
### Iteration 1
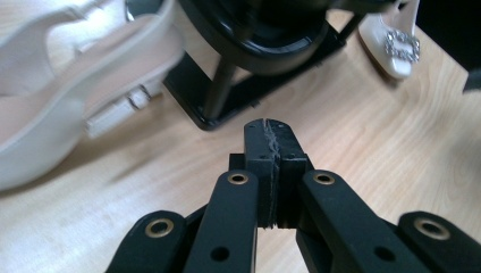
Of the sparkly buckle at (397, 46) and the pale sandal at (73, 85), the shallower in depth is the pale sandal.

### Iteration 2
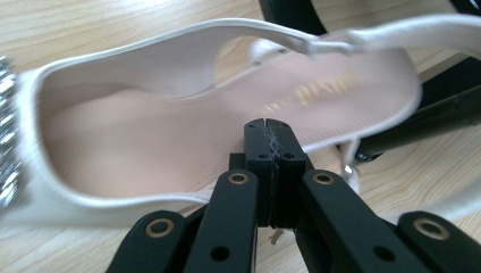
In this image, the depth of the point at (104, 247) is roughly 12.4 cm.
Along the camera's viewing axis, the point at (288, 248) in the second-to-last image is 20.9 cm out.
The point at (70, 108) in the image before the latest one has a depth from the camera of 15.0 cm.

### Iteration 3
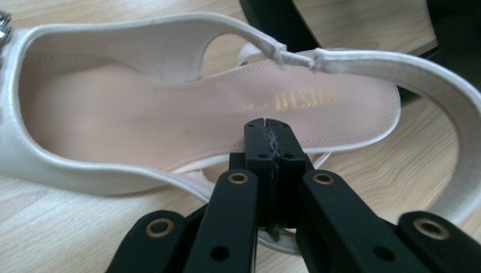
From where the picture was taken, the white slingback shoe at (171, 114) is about 15.1 cm away.
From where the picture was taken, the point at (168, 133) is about 14.6 cm away.
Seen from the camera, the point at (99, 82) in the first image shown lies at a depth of 15.0 cm.
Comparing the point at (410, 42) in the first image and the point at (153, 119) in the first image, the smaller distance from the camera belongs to the point at (153, 119) in the first image.
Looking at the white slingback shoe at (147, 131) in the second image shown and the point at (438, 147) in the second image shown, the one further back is the point at (438, 147) in the second image shown.
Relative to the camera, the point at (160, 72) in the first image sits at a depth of 15.8 cm.
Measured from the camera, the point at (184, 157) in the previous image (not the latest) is 14.1 cm away.
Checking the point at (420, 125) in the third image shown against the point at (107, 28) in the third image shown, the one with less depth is the point at (107, 28) in the third image shown.
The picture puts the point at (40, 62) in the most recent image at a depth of 13.0 cm.
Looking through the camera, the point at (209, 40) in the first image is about 15.3 cm away.
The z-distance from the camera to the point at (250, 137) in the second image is 9.8 cm.
